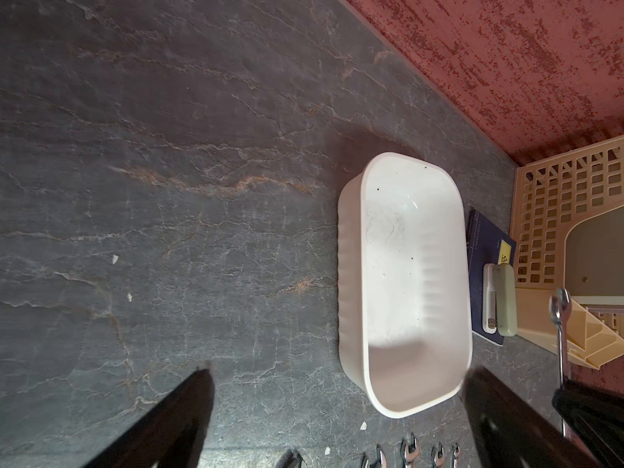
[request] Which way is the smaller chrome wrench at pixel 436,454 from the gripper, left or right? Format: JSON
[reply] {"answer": "right"}
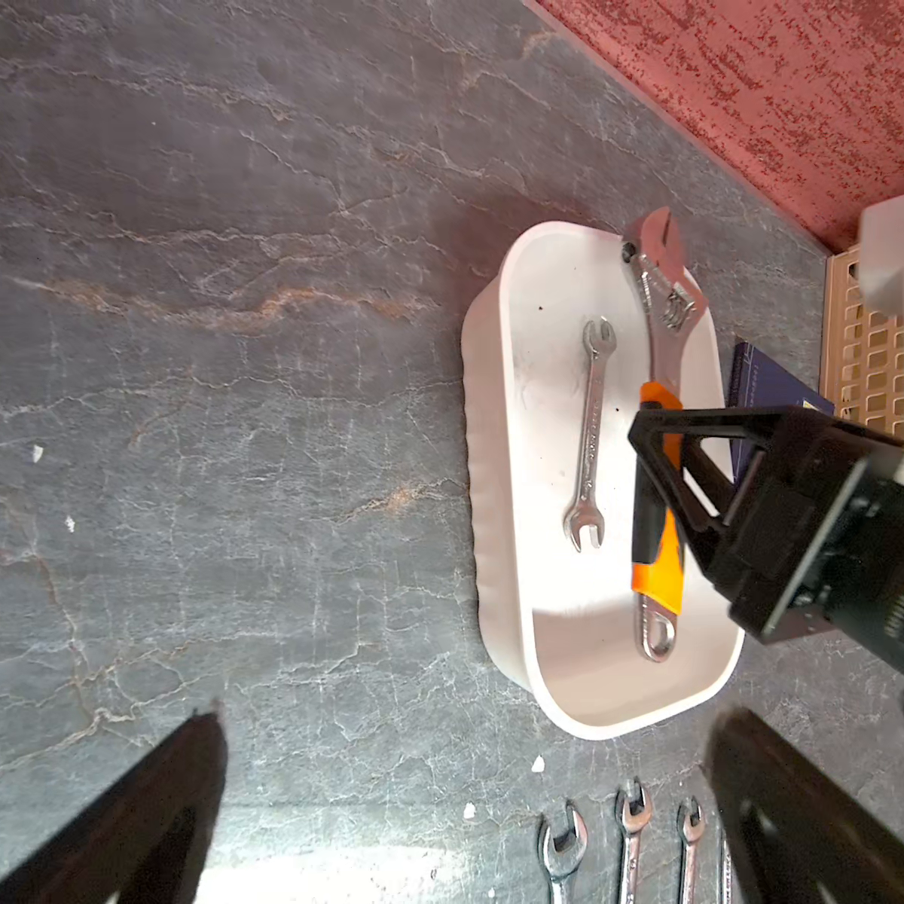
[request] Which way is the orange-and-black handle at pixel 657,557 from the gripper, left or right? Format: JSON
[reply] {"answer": "right"}
